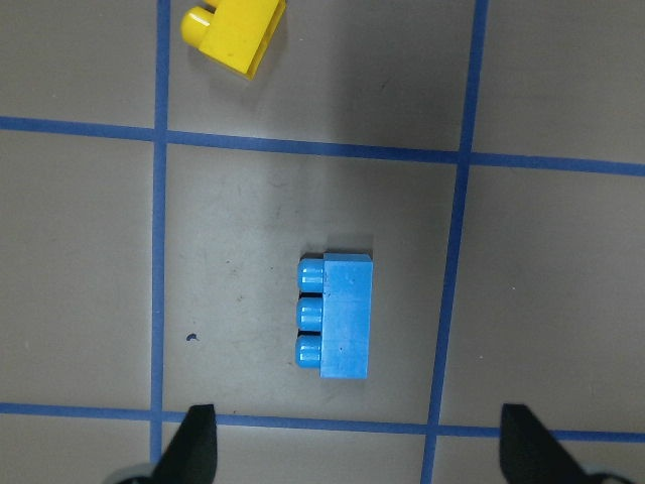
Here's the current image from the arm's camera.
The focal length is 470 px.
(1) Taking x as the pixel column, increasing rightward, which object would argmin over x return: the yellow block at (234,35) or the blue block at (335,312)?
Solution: the yellow block
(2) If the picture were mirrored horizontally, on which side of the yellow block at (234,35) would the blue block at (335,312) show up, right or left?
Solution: left
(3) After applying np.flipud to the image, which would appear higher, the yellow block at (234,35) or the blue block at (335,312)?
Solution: the blue block
